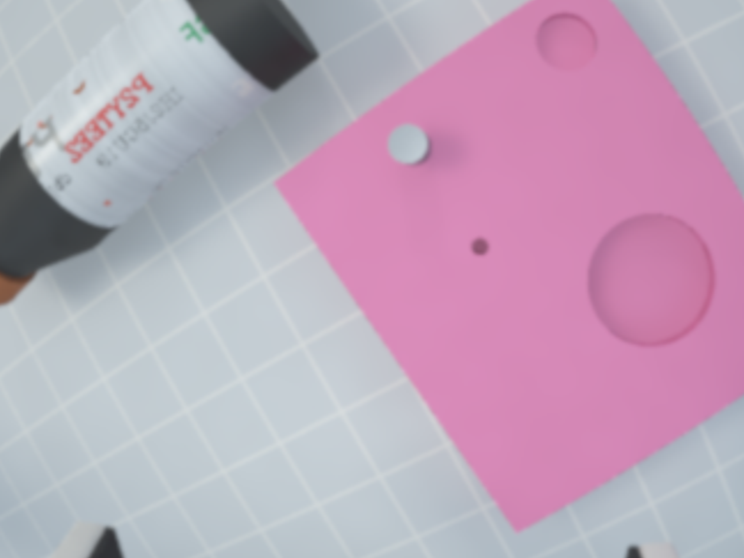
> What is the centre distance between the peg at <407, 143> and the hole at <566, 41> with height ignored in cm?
5 cm
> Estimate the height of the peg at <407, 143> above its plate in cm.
1 cm
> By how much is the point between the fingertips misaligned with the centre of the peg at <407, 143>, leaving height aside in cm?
9 cm
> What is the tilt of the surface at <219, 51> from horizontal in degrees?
34 deg
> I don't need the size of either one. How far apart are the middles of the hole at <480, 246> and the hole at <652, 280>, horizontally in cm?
5 cm
